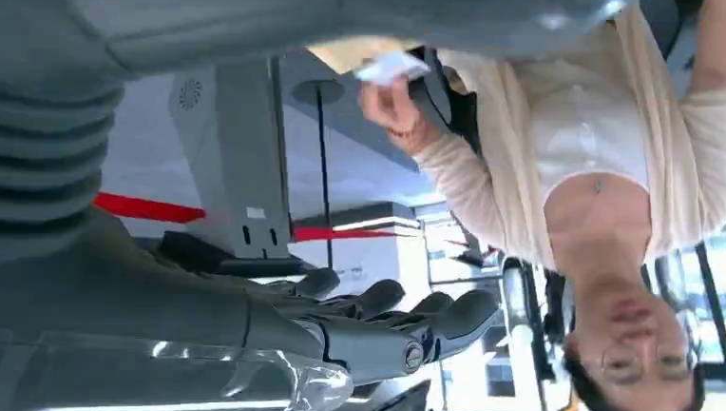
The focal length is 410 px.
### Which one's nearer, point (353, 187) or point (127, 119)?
Point (127, 119).

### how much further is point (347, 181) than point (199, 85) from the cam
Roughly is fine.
3.2 m.

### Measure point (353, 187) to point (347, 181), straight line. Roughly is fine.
0.3 m.

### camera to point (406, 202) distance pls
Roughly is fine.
5.7 m.

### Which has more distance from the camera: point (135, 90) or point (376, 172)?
Point (376, 172).

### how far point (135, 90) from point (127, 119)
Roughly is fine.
0.3 m.

